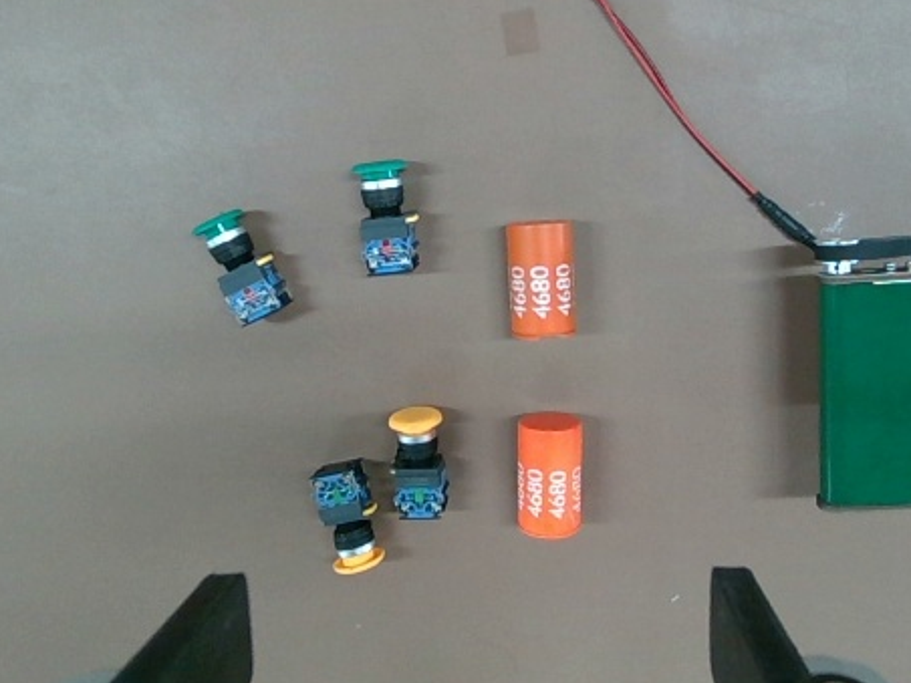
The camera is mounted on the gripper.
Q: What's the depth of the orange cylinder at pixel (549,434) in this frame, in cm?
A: roughly 54 cm
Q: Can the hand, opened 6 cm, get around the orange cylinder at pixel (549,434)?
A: yes
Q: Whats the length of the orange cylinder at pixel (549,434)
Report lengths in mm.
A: roughly 85 mm
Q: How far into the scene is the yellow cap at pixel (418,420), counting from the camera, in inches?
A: roughly 22 in
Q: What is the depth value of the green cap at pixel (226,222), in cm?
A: roughly 54 cm
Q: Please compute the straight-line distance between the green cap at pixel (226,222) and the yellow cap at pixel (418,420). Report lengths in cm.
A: roughly 19 cm
